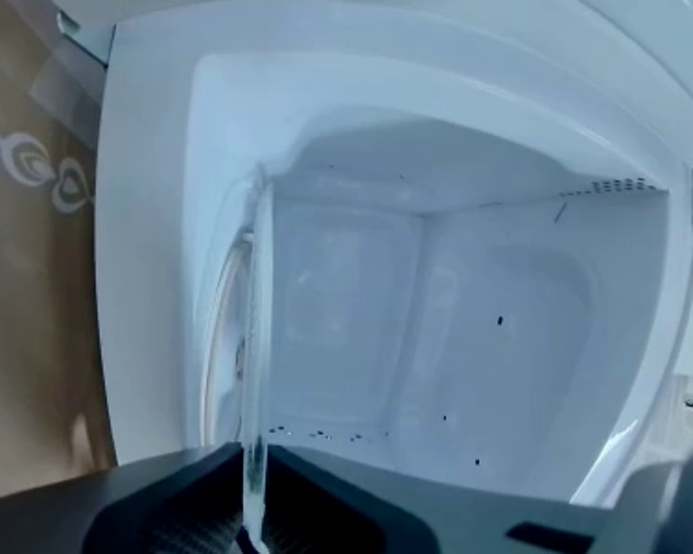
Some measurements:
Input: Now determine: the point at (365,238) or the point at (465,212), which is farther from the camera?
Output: point at (365,238)
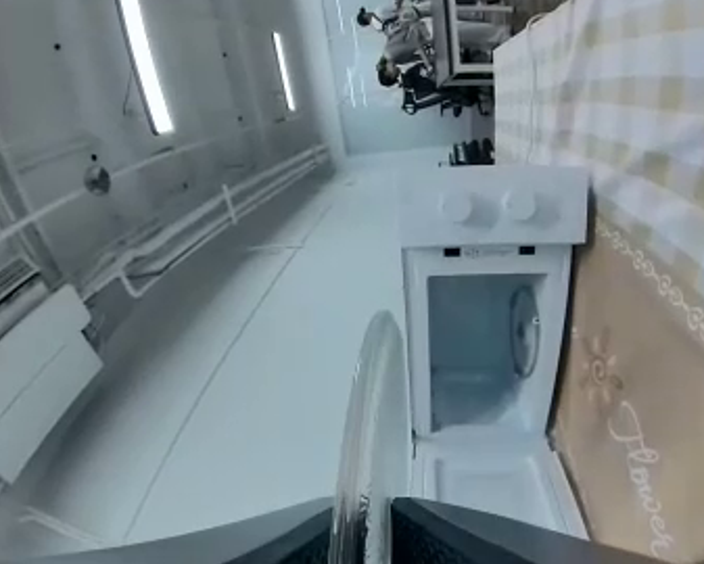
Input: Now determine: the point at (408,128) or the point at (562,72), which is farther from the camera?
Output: point at (408,128)
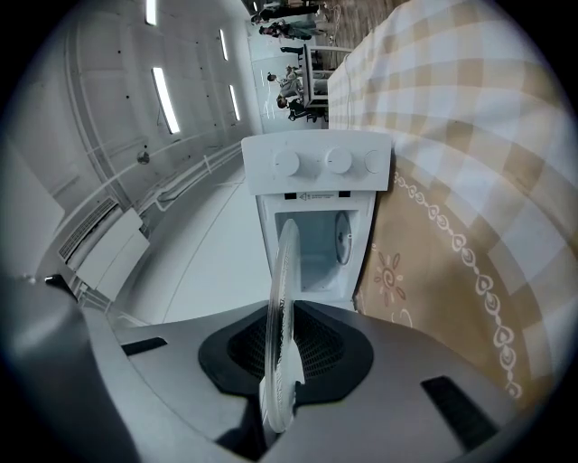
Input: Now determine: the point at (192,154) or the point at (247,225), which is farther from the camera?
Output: point at (192,154)
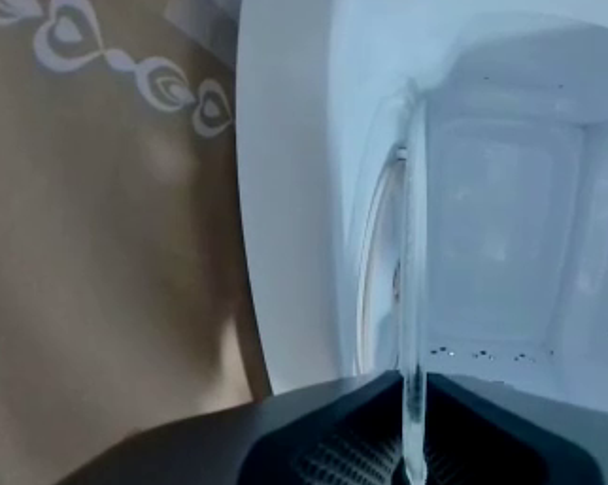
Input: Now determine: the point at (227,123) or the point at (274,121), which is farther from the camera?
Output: point at (227,123)
